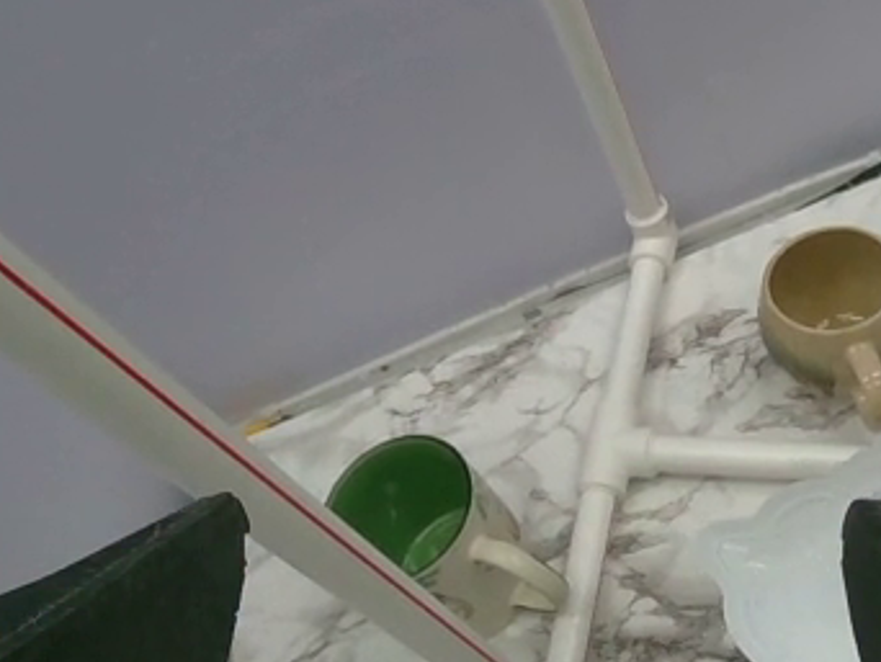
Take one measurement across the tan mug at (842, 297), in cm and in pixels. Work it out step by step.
Actual size ≈ 10.4 cm
Opposite edges: (817, 385), (863, 229)
Apparent size = sqrt((863 - 817)^2 + (385 - 229)^2) = 163 px
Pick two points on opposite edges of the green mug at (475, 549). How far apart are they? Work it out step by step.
Actual size ≈ 15.1 cm
Opposite edges: (364, 455), (545, 608)
Apparent size = sqrt((545 - 364)^2 + (608 - 455)^2) = 237 px
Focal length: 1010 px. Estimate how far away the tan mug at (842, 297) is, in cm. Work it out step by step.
Depth = focal length * actual size / apparent size = 1010 * 10.4 / 163 = 64.4 cm
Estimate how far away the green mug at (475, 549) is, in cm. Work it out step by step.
Depth = focal length * actual size / apparent size = 1010 * 15.1 / 237 = 64.4 cm
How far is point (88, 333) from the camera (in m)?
0.267
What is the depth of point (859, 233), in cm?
64.2
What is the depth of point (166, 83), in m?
0.615
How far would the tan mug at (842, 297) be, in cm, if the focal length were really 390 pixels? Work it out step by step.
Depth = focal length * actual size / apparent size = 390 * 10.4 / 163 = 24.9 cm
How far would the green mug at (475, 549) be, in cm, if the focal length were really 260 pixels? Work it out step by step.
Depth = focal length * actual size / apparent size = 260 * 15.1 / 237 = 16.6 cm
